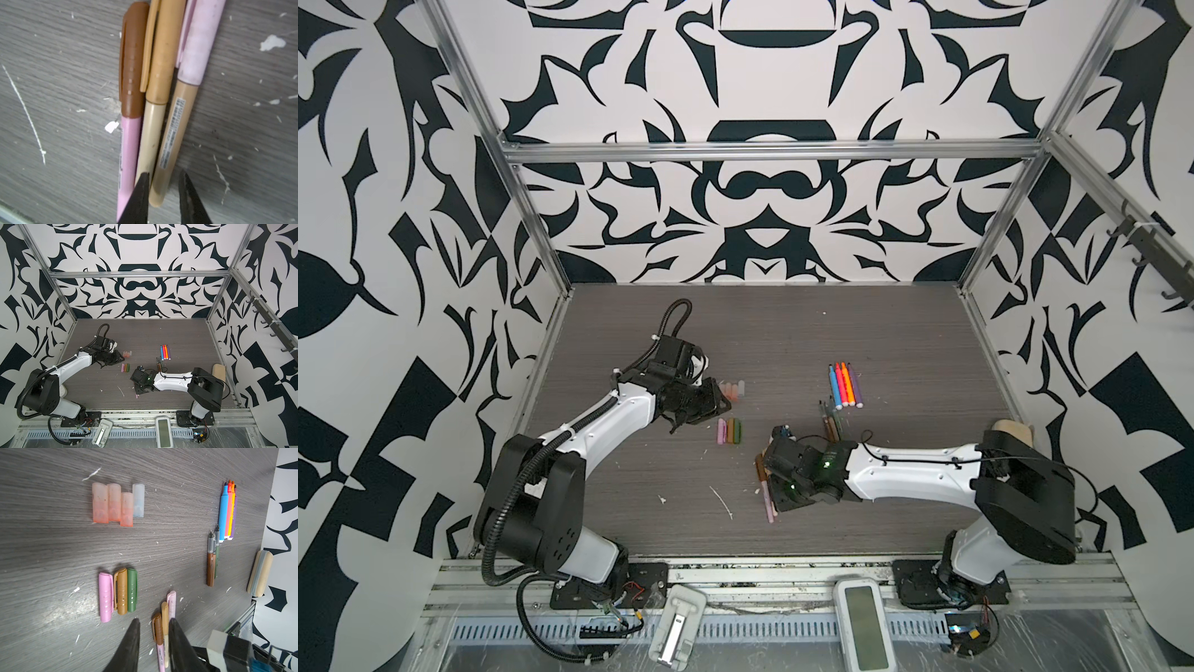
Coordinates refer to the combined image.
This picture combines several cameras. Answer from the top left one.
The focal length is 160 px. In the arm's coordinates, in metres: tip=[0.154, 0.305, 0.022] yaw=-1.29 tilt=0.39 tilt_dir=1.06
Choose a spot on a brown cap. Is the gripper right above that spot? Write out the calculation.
Brown cap: at (133, 55)
Spot straight below the gripper: (164, 177)
Offset right in the image ≈ -0.017 m
Offset up in the image ≈ 0.067 m
Image right, in the arm's axes = (cos(yaw), sin(yaw)) = (cos(-1.29), sin(-1.29)) = (0.277, -0.961)
Image up, in the arm's axes = (-sin(yaw), cos(yaw)) = (0.961, 0.277)
Move = offset right * image right + offset up * image up = -0.017 * (0.277, -0.961) + 0.067 * (0.961, 0.277) = (0.060, 0.035) m
Goal = tip + move = (0.154, 0.305) + (0.060, 0.035) = (0.214, 0.340) m
Distance to move = sqrt(0.060^2 + 0.035^2) = 0.069 m
Lined up (within 0.02 m)? 0.069 >= 0.02, so no
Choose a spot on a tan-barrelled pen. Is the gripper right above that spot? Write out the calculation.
Tan-barrelled pen: at (177, 122)
Spot straight below the gripper: (164, 177)
Offset right in the image ≈ 0.007 m
Offset up in the image ≈ 0.034 m
Image right, in the arm's axes = (cos(yaw), sin(yaw)) = (cos(-1.29), sin(-1.29)) = (0.277, -0.961)
Image up, in the arm's axes = (-sin(yaw), cos(yaw)) = (0.961, 0.277)
Move = offset right * image right + offset up * image up = 0.007 * (0.277, -0.961) + 0.034 * (0.961, 0.277) = (0.035, 0.003) m
Goal = tip + move = (0.154, 0.305) + (0.035, 0.003) = (0.189, 0.308) m
Distance to move = sqrt(0.035^2 + 0.003^2) = 0.035 m
Lined up (within 0.02 m)? 0.035 >= 0.02, so no
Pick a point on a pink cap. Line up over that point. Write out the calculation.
Pink cap: at (206, 13)
Spot straight below the gripper: (164, 177)
Offset right in the image ≈ 0.020 m
Offset up in the image ≈ 0.085 m
Image right, in the arm's axes = (cos(yaw), sin(yaw)) = (cos(-1.29), sin(-1.29)) = (0.277, -0.961)
Image up, in the arm's axes = (-sin(yaw), cos(yaw)) = (0.961, 0.277)
Move = offset right * image right + offset up * image up = 0.020 * (0.277, -0.961) + 0.085 * (0.961, 0.277) = (0.087, 0.004) m
Goal = tip + move = (0.154, 0.305) + (0.087, 0.004) = (0.241, 0.309) m
Distance to move = sqrt(0.087^2 + 0.004^2) = 0.087 m
Already lined up (within 0.02 m)? 0.087 >= 0.02, so no
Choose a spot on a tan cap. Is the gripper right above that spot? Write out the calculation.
Tan cap: at (166, 43)
Spot straight below the gripper: (164, 177)
Offset right in the image ≈ 0.001 m
Offset up in the image ≈ 0.073 m
Image right, in the arm's axes = (cos(yaw), sin(yaw)) = (cos(-1.29), sin(-1.29)) = (0.277, -0.961)
Image up, in the arm's axes = (-sin(yaw), cos(yaw)) = (0.961, 0.277)
Move = offset right * image right + offset up * image up = 0.001 * (0.277, -0.961) + 0.073 * (0.961, 0.277) = (0.070, 0.019) m
Goal = tip + move = (0.154, 0.305) + (0.070, 0.019) = (0.224, 0.324) m
Distance to move = sqrt(0.070^2 + 0.019^2) = 0.073 m
Lined up (within 0.02 m)? 0.073 >= 0.02, so no
